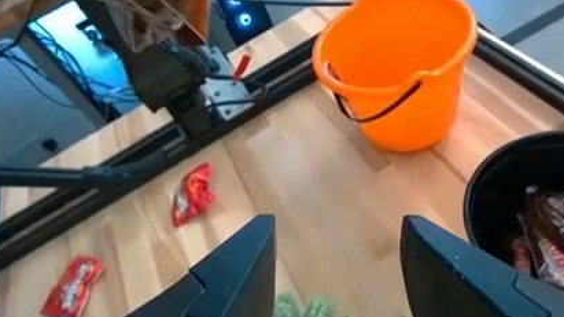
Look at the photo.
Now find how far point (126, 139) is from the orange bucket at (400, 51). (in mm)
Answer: 450 millimetres
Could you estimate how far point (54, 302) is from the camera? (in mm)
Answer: 566 millimetres
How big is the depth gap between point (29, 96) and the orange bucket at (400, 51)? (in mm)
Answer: 1515 millimetres
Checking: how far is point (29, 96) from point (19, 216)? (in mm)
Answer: 1594 millimetres
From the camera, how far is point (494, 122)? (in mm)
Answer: 502 millimetres
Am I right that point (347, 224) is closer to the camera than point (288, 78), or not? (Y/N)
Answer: Y
